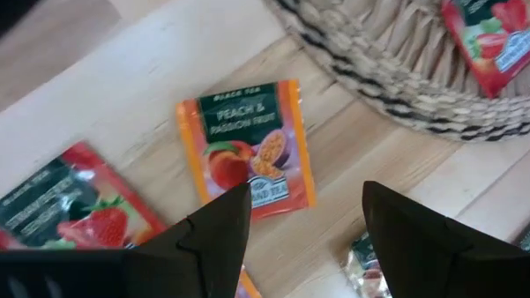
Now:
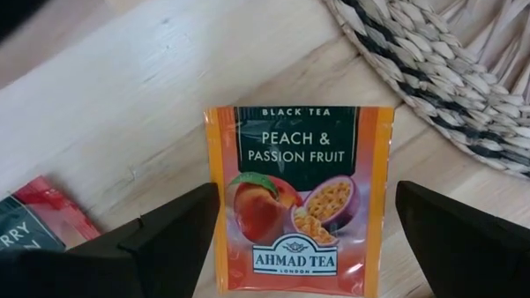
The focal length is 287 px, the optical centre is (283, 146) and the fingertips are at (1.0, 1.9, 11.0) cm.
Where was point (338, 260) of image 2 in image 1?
[288, 186]
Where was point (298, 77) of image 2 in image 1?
[260, 64]
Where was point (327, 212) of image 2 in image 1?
[273, 155]
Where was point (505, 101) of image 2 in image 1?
[408, 77]
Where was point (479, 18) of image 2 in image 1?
[383, 19]
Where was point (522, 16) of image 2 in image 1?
[413, 17]
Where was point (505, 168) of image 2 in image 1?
[413, 125]
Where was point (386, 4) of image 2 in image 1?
[318, 12]
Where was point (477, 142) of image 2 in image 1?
[391, 106]
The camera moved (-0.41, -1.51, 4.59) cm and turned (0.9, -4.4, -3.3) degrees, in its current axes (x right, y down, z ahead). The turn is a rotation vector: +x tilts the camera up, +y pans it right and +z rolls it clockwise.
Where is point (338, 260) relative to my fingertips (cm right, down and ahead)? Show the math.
In image 1: (288, 186)
Lens distortion: small
Corrected for the turn = (288, 186) rotated by (-0.9, 4.4, 3.3) degrees = (308, 192)
Parallax in y = 192 - 260 = -68 px
Pixels from centre = 192 - 146 = 46 px
Depth = (focal length * move down - pixels from centre * move ahead) / parallax = (287 * (-1.51) - 46 * 4.59) / (-68) = (-433.37 - 211.14) / (-68) = -644.51 / (-68) = 9.5 cm
Right of the camera = (x - centre x) * depth / focal length = (338 - 283) * 9.5 / 287 = 1.8 cm
Down from the camera = (y - centre y) * depth / focal length = (260 - 146) * 9.5 / 287 = 3.8 cm
Offset = (right, down, depth) - fingertips = (1.8, 3.8, 9.5) - (1.0, 1.9, 11.0) = (0.8, 1.9, -1.5) cm
Between the fingers? maybe
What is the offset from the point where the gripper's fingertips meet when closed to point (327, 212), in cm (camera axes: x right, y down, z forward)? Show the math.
In image 1: (273, 155)
Lens distortion: small
Corrected for the turn = (273, 155) rotated by (-0.9, 4.4, 3.3) degrees = (294, 160)
Parallax in y = 160 - 212 = -52 px
Pixels from centre = 160 - 146 = 14 px
Depth = (focal length * move down - pixels from centre * move ahead) / parallax = (287 * (-1.51) - 14 * 4.59) / (-52) = (-433.37 - 64.26) / (-52) = -497.63 / (-52) = 9.6 cm
Right of the camera = (x - centre x) * depth / focal length = (327 - 283) * 9.6 / 287 = 1.5 cm
Down from the camera = (y - centre y) * depth / focal length = (212 - 146) * 9.6 / 287 = 2.2 cm
Offset = (right, down, depth) - fingertips = (1.5, 2.2, 9.6) - (1.0, 1.9, 11.0) = (0.5, 0.3, -1.4) cm
Between the fingers? yes
